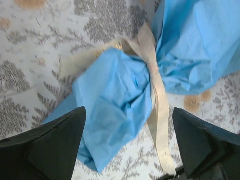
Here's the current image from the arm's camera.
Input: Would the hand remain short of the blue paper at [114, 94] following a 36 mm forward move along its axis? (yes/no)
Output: Yes.
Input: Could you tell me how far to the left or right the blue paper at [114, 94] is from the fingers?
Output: Left 0.020 m.
